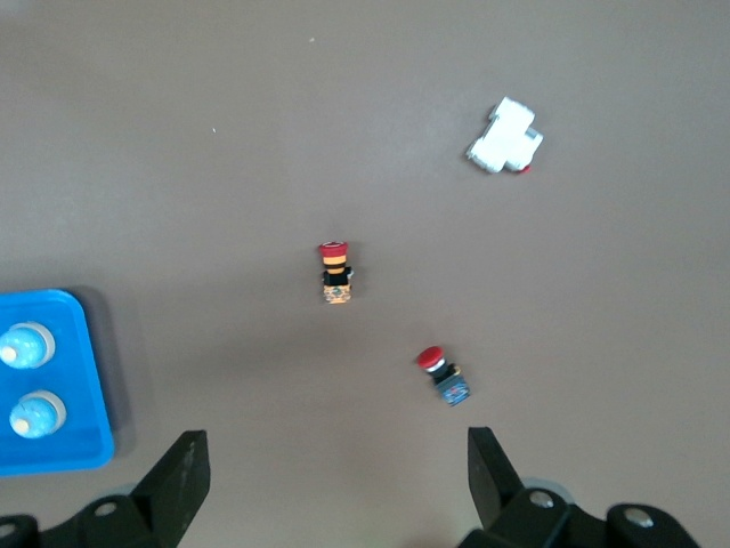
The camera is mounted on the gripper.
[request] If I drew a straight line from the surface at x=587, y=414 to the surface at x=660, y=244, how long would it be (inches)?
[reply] 10.0
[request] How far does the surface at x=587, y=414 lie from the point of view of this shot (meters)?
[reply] 0.626
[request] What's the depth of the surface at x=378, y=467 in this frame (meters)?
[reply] 0.650
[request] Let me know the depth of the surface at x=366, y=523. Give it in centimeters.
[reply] 66.8
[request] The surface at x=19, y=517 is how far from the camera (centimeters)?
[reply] 10.1
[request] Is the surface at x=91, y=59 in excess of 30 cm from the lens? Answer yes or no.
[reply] yes
